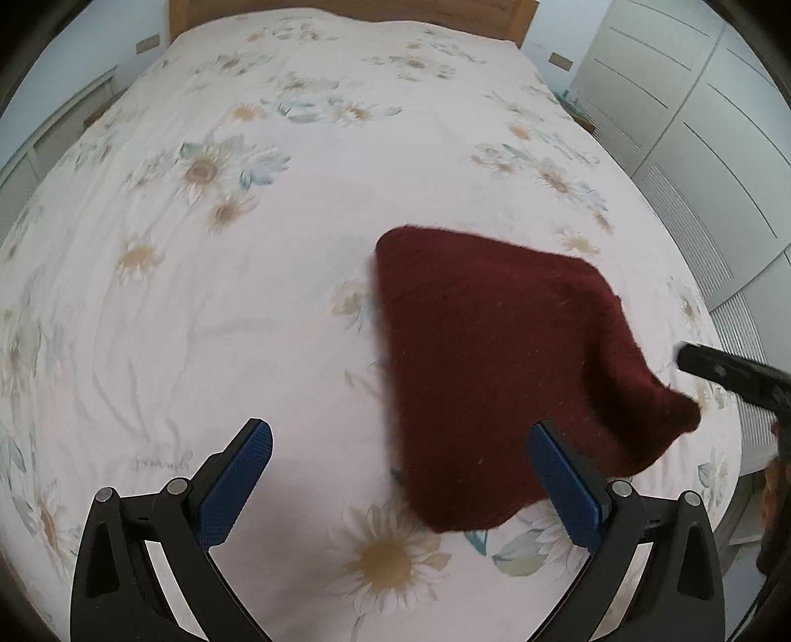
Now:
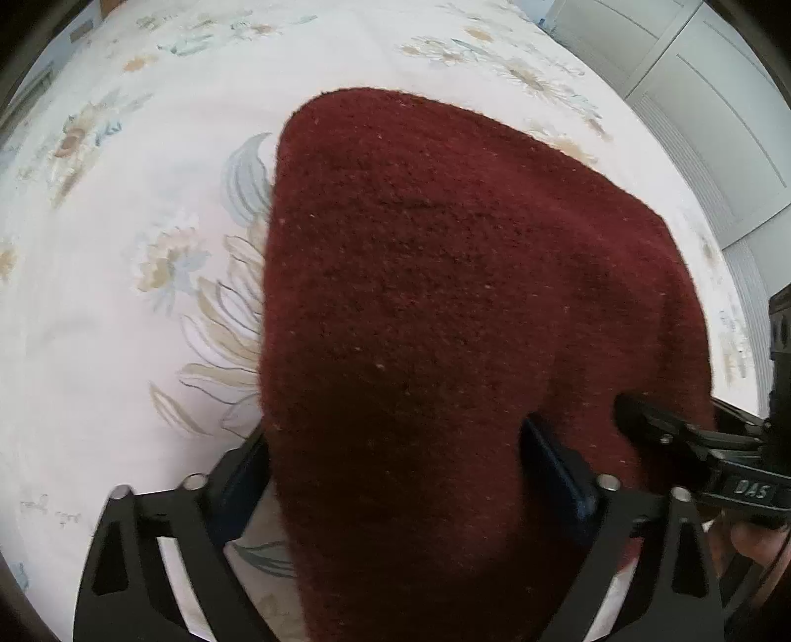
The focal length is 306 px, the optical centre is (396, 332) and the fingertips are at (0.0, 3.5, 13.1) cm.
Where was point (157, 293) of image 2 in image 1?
[348, 318]
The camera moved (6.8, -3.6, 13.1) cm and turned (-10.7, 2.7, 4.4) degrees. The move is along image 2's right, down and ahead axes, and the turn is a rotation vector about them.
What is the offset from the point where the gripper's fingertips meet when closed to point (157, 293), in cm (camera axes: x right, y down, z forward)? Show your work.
Same point in image 1: (348, 318)
Lens distortion: too large to triangulate
Estimated depth: about 12.0 cm
Right of the camera: about -12.3 cm
Down from the camera: about -2.0 cm
Offset = (right, down, depth) - fingertips = (-12.3, -2.0, 12.0) - (0.0, 3.5, 13.1) = (-12.3, -5.5, -1.1) cm
Would closing now pinch that exact spot? no
